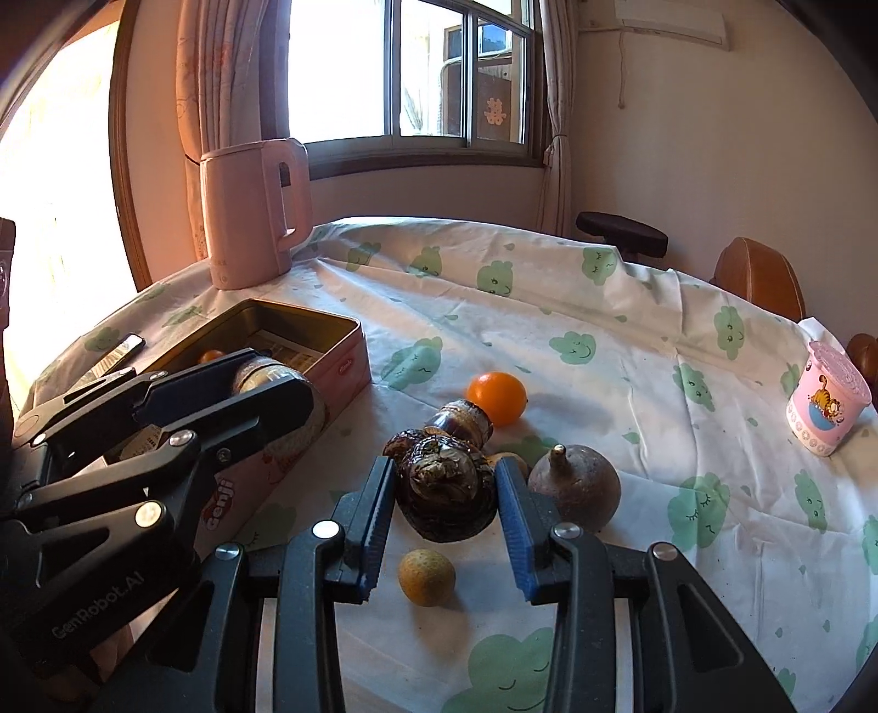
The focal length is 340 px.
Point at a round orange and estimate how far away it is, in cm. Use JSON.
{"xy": [495, 392], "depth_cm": 20.8}
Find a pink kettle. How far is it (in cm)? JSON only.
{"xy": [248, 233], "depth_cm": 38.6}
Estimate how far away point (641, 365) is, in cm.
27.6
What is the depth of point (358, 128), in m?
1.12
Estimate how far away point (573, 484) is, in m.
0.14
